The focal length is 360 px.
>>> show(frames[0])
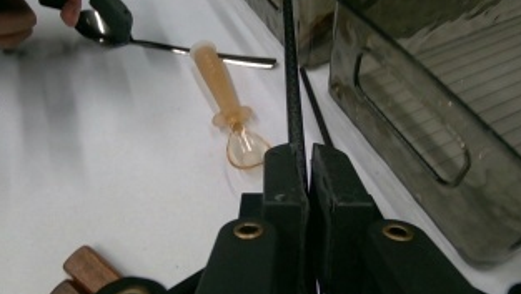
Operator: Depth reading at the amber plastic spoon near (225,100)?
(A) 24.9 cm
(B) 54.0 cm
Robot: A
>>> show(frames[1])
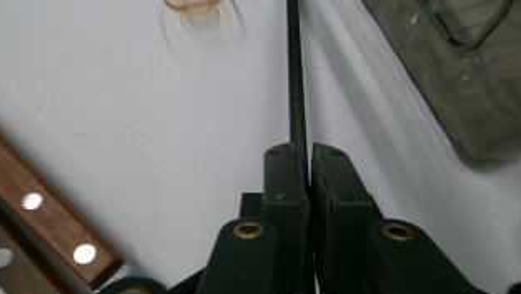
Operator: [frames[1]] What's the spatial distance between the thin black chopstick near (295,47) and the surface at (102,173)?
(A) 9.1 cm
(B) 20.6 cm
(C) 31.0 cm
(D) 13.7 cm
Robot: A
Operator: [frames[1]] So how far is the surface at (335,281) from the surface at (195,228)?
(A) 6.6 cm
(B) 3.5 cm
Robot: A
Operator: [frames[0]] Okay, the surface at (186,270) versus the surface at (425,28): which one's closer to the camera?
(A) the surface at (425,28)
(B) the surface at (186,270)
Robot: B
